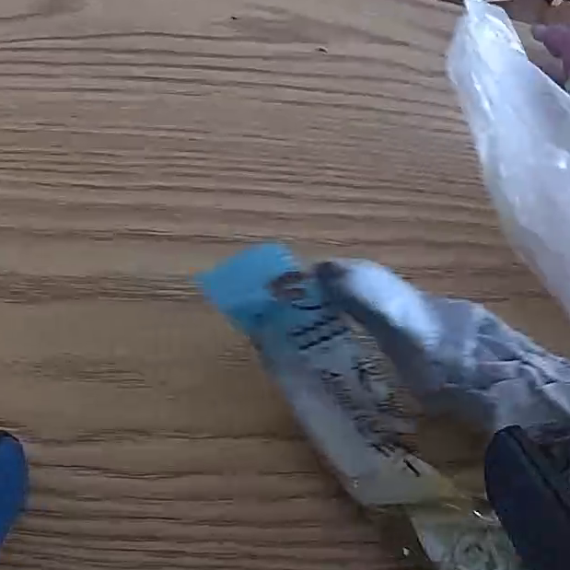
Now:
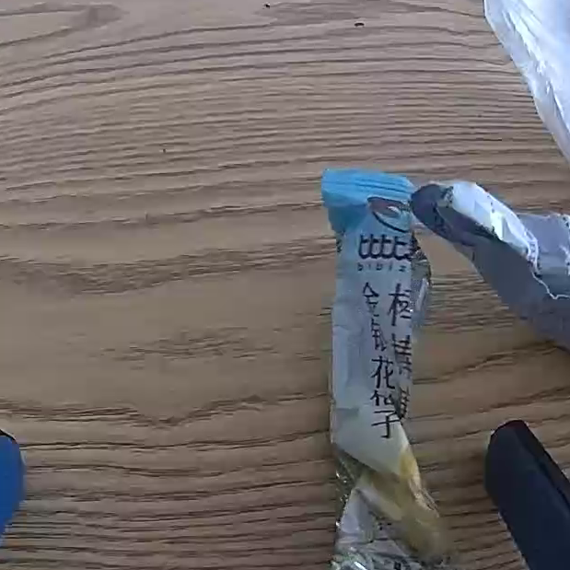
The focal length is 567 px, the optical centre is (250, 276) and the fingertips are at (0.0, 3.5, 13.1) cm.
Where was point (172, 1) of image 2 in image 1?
out of view
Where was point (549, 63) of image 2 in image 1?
[500, 127]
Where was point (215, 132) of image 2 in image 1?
[147, 147]
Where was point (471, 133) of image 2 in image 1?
[406, 183]
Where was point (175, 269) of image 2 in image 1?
[88, 289]
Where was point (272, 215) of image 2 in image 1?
[190, 243]
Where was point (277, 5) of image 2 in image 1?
[240, 17]
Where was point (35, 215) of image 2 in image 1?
out of view
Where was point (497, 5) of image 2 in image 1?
[459, 58]
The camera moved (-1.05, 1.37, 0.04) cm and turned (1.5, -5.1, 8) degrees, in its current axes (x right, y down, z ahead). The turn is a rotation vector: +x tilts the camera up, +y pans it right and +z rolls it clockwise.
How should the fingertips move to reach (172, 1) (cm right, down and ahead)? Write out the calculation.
Match in image 1: out of view, so can't triangulate
Depth ≈ 22.9 cm
Right of the camera ≈ -3.4 cm
Down from the camera ≈ -12.2 cm
Offset = (right, down, depth) − fingertips = (-3.4, -12.2, 22.9) − (0.0, 3.5, 13.1) = (-3.4, -15.7, 9.8) cm
If I closed now, would that point be between the fingertips? no
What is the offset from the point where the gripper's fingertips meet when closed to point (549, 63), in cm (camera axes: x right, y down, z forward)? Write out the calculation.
Match in image 1: (500, 127)
Lens distortion: too large to triangulate
Depth ≈ 13.6 cm
Right of the camera ≈ 8.4 cm
Down from the camera ≈ -6.0 cm
Offset = (right, down, depth) − fingertips = (8.4, -6.0, 13.6) − (0.0, 3.5, 13.1) = (8.4, -9.5, 0.5) cm
If I closed now, would that point be between the fingertips? no
